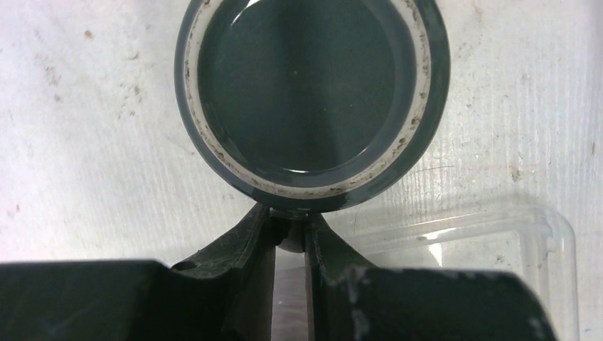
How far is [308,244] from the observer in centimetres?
9.7

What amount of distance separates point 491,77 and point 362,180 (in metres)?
0.13

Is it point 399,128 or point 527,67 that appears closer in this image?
point 399,128

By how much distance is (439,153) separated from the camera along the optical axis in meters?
0.18

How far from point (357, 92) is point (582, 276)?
0.21 meters

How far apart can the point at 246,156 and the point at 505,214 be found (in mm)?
171

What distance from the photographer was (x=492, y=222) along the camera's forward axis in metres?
0.19

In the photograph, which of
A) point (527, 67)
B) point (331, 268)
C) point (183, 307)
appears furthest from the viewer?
point (527, 67)

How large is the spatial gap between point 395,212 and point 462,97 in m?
0.08

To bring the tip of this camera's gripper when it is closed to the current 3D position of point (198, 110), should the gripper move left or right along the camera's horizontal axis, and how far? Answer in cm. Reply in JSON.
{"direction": "left", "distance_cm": 2.6}

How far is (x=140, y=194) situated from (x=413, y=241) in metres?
0.18

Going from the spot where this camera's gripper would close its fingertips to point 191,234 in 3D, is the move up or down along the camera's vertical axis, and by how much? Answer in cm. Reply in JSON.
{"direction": "down", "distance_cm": 2.3}

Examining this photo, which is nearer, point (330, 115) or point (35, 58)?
point (330, 115)

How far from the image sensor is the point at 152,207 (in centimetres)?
20.3

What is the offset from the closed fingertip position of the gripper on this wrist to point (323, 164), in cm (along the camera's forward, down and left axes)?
(-5.4, -2.0, -1.2)

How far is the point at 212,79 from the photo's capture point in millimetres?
93

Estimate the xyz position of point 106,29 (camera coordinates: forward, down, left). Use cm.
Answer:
(17.8, -8.5, 11.3)

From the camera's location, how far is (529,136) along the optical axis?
17.5 cm

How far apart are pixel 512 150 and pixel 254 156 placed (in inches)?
6.29

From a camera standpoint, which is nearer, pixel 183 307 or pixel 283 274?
pixel 183 307

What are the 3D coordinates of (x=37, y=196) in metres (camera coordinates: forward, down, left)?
(0.208, 0.015, 0.179)

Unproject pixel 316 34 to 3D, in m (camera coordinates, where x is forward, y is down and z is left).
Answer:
(0.086, -0.039, -0.005)

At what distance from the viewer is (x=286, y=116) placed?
0.306 ft

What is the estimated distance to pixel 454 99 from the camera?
0.17 meters

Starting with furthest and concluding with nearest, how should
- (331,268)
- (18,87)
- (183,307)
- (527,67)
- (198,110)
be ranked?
1. (18,87)
2. (527,67)
3. (198,110)
4. (331,268)
5. (183,307)

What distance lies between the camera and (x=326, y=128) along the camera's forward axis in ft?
0.30

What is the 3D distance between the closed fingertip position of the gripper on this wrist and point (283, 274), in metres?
0.08
